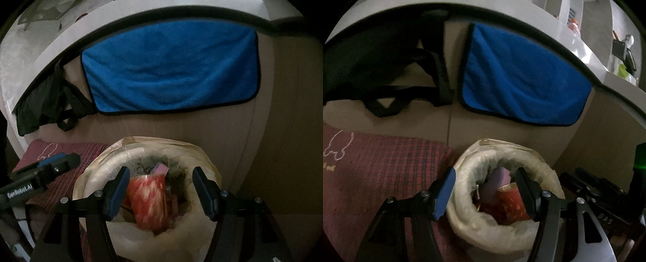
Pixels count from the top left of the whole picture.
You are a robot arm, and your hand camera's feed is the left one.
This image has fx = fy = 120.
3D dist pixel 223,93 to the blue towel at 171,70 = 99 mm.
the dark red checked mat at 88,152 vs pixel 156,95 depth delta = 87 mm.
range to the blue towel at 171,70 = 187 mm.
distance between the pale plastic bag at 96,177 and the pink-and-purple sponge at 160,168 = 136 mm.
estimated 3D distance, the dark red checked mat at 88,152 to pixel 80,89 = 173 mm.
